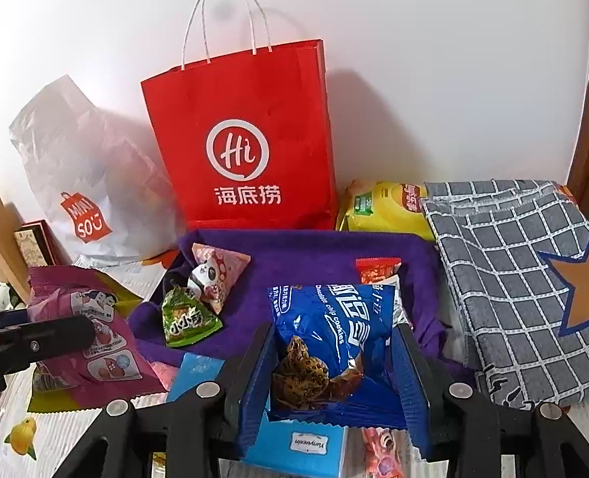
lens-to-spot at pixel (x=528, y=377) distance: 204mm
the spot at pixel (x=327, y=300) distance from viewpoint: 116mm
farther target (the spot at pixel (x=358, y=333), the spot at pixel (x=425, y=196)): the spot at pixel (x=425, y=196)
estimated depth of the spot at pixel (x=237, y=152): 374mm
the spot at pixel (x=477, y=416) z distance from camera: 57mm
